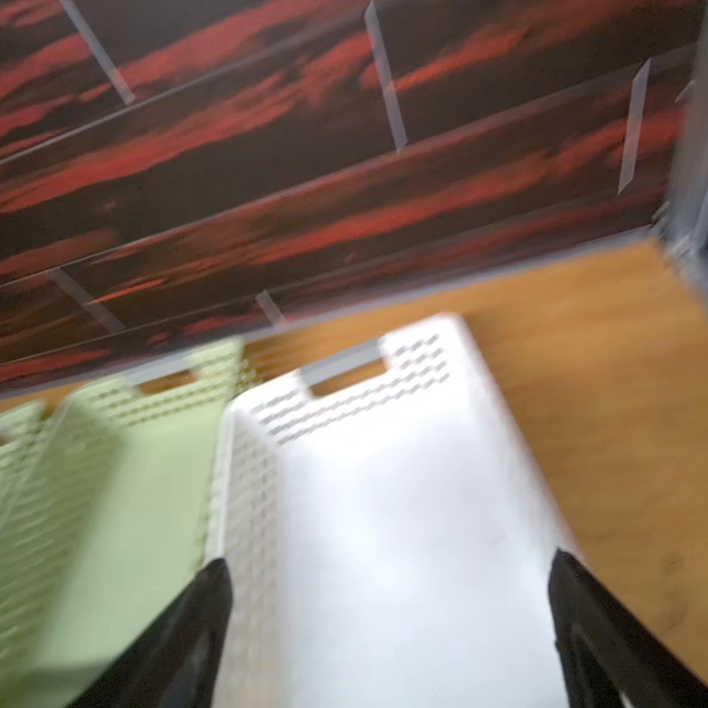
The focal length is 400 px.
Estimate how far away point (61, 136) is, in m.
0.381
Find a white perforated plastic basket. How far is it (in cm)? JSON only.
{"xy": [388, 527], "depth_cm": 31.3}
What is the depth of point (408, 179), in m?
0.418
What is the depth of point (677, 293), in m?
0.378
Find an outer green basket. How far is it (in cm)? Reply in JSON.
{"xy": [97, 549], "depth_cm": 38.5}
